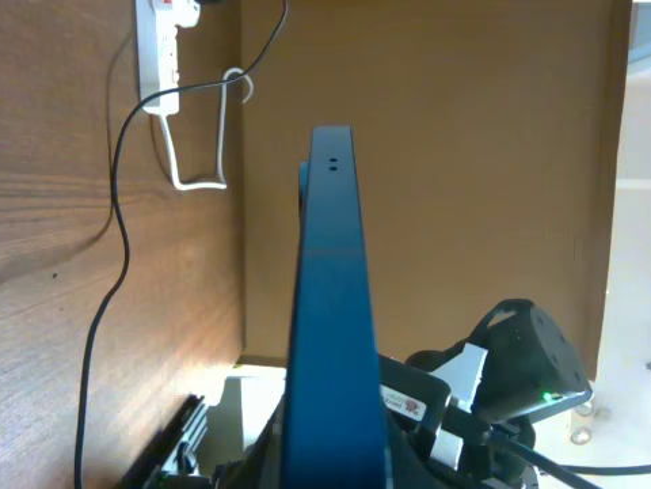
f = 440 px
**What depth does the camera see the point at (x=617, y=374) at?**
254.9 cm from the camera.

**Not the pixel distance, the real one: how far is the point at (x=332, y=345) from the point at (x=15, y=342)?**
roughly 35.0 cm

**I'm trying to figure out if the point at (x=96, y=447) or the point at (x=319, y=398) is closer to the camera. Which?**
The point at (x=319, y=398) is closest.

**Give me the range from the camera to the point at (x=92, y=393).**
Estimated at 43.6 cm.

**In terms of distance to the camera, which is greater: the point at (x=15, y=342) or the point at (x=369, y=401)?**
the point at (x=15, y=342)

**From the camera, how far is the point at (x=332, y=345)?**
The point at (x=332, y=345) sits about 8.3 cm away.

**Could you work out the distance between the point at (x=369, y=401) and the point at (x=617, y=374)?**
Looks like 310.9 cm.

